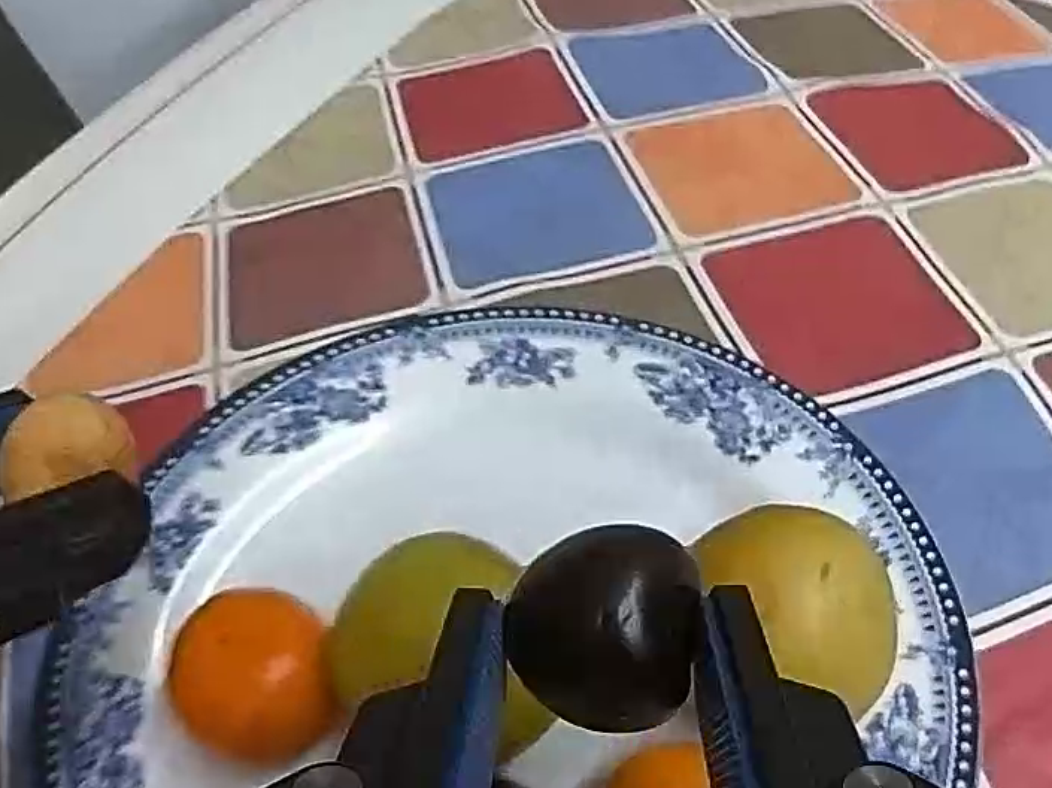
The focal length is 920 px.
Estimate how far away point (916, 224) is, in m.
0.30
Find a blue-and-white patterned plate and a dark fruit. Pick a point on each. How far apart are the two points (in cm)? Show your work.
Blue-and-white patterned plate: at (514, 427), depth: about 24.3 cm
Dark fruit: at (605, 609), depth: about 10.4 cm
Offset across the image: about 2.6 cm
Depth offset = 24.3 - 10.4 = 13.9 cm
Total distance = sqrt(offset across the image^2 + depth offset^2) = sqrt(2.6^2 + 13.9^2) = 14.1 cm
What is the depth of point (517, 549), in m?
0.22
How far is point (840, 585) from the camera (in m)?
0.16
